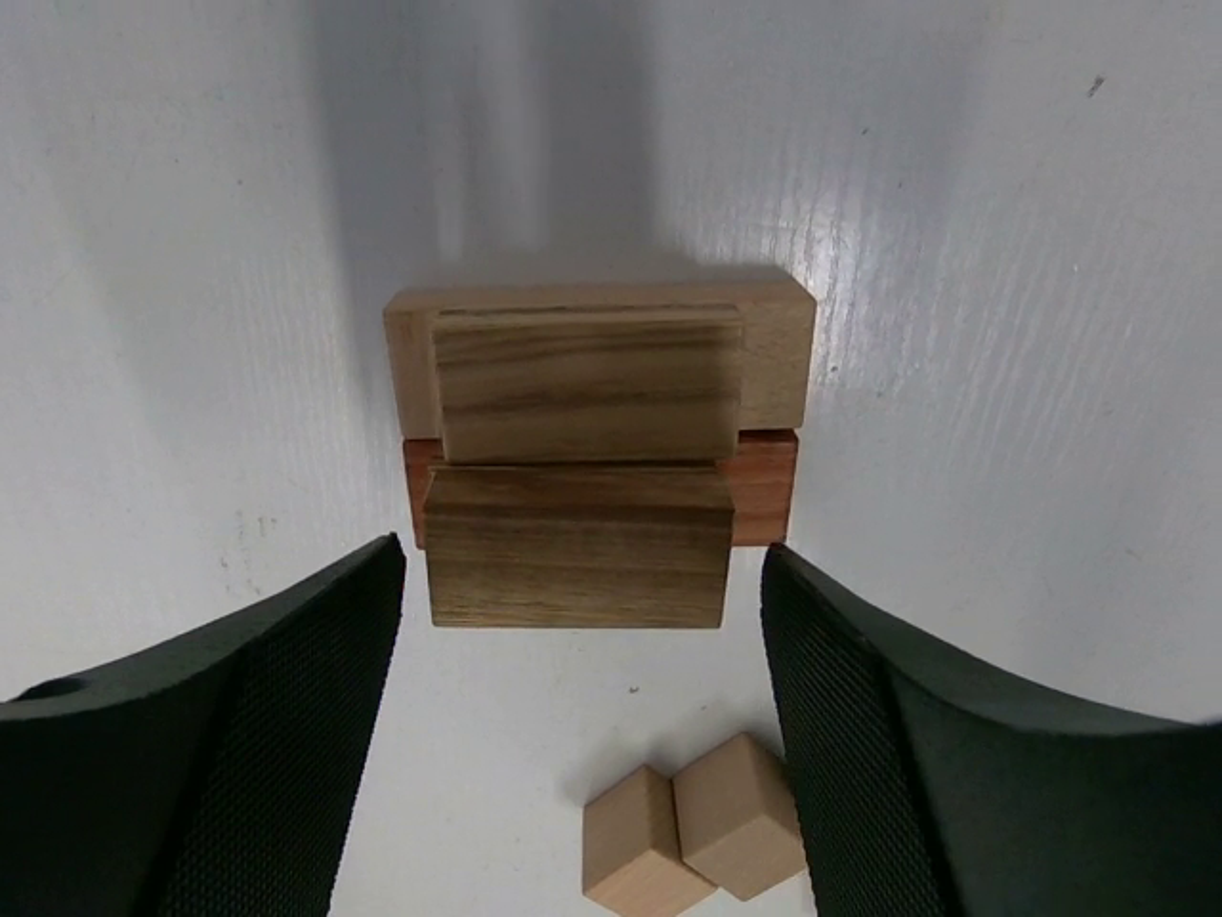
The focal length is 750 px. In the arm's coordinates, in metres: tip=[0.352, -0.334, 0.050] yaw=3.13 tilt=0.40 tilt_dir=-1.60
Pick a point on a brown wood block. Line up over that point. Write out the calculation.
Brown wood block: pixel (566, 545)
Where the gripper would land: (578, 552)
Offset right in the picture ≈ -0.003 m
Offset up in the picture ≈ 0.004 m
Picture right, in the arm's axes = (cos(yaw), sin(yaw)) = (cos(3.13), sin(3.13)) = (-1.000, 0.012)
Picture up, in the arm's axes = (-sin(yaw), cos(yaw)) = (-0.012, -1.000)
Move = offset right × picture right + offset up × picture up = -0.003 × (-1.000, 0.012) + 0.004 × (-0.012, -1.000) = (0.003, -0.004) m
Goal = tip + move = (0.352, -0.334) + (0.003, -0.004) = (0.355, -0.338) m
Distance to move = √(0.003² + (-0.004)²) = 0.005 m
Lined up before moving (within 0.02 m)? 0.005 < 0.02, so yes
